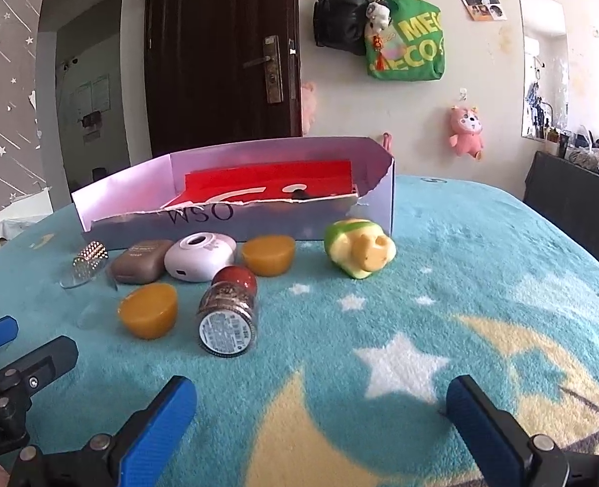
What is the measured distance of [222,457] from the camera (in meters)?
0.085

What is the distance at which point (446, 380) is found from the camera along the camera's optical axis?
4.23 inches

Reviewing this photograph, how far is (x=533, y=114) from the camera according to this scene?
106.2 centimetres

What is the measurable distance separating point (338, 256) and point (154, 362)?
120mm

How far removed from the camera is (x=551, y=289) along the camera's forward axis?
158mm

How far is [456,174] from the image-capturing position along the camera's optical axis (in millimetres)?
1263

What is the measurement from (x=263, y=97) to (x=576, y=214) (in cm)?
126.3

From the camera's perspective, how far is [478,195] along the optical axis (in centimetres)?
38.0

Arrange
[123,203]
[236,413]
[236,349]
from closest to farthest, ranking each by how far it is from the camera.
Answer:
[236,413], [236,349], [123,203]

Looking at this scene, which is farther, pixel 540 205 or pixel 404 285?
pixel 540 205

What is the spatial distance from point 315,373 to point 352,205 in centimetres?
13.7

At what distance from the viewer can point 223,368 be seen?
0.126 meters

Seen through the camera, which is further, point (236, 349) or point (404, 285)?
point (404, 285)

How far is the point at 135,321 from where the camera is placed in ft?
0.456

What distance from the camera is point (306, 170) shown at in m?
0.425

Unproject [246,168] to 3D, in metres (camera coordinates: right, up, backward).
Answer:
(-0.077, 0.111, -0.431)

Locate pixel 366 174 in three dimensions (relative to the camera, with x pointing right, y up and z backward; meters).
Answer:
(0.092, 0.098, -0.411)

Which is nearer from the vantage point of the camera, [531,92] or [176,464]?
[176,464]

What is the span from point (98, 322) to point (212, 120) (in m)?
1.144

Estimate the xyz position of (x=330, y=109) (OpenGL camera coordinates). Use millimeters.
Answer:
(126, 601, -1259)

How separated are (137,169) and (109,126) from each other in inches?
168.91

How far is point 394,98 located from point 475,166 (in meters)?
0.488

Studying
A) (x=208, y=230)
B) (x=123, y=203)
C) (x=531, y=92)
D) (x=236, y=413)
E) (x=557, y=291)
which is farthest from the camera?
(x=531, y=92)
